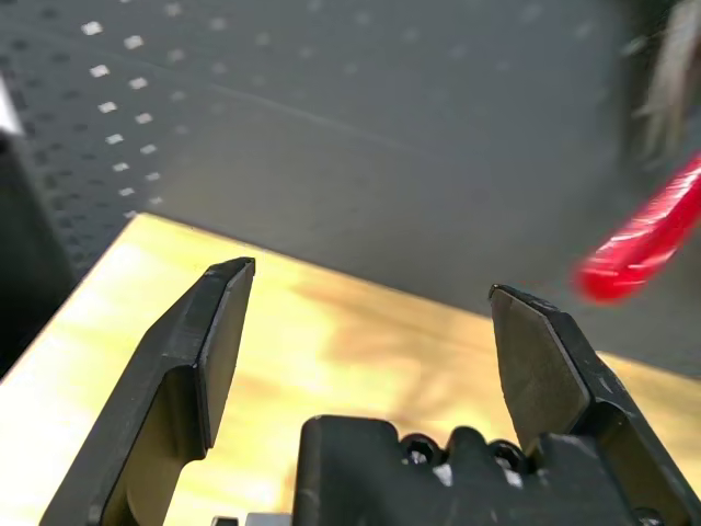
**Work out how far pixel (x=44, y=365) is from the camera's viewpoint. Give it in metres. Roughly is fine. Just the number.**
0.26

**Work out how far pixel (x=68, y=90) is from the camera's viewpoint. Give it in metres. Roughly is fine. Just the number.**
0.26

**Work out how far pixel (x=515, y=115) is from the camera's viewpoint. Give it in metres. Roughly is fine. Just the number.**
0.22

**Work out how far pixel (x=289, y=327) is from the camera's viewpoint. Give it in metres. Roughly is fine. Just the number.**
0.30

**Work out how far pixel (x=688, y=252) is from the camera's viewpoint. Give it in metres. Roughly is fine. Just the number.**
0.27

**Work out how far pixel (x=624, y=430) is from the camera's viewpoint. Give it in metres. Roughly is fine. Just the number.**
0.08

